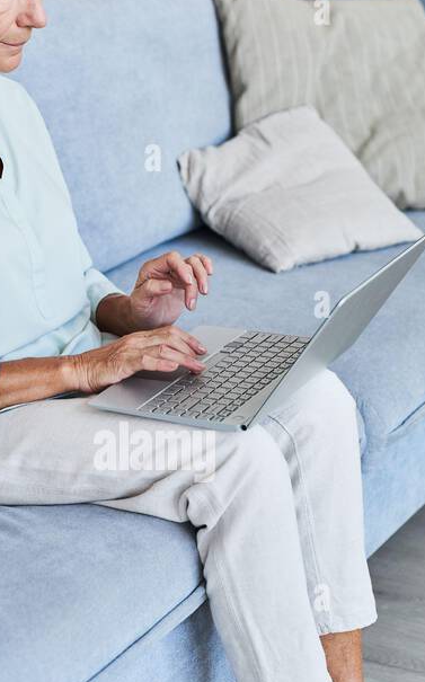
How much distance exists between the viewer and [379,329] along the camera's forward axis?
2.50 metres

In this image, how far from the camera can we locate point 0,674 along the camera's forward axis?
5.27 ft

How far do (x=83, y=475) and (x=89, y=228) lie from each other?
0.74 m

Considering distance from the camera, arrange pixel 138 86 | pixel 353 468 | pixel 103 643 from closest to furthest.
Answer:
pixel 103 643
pixel 353 468
pixel 138 86

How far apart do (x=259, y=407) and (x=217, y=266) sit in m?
0.82

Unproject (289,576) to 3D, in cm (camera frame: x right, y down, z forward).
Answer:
(9, 27, 188)

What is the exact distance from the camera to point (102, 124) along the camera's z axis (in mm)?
2626

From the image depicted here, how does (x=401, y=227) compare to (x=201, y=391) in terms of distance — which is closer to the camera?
(x=201, y=391)

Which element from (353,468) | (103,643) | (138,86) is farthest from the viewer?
(138,86)

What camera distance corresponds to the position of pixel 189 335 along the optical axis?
2.12m

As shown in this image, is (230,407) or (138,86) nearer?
(230,407)

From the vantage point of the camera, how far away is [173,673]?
1.90m

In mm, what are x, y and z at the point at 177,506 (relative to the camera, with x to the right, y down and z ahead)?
(-40, 190, 1888)

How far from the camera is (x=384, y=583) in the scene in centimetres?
270

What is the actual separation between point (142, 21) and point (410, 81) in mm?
556

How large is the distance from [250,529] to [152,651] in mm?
177

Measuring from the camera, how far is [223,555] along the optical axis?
6.12 ft

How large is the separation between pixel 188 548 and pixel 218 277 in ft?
2.89

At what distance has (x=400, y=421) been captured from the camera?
93.4 inches

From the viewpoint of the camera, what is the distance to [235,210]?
2.82 m

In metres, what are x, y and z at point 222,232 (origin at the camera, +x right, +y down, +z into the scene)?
(0.02, -0.18, 2.84)

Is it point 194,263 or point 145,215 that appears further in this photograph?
point 145,215

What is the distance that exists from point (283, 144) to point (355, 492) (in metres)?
1.04
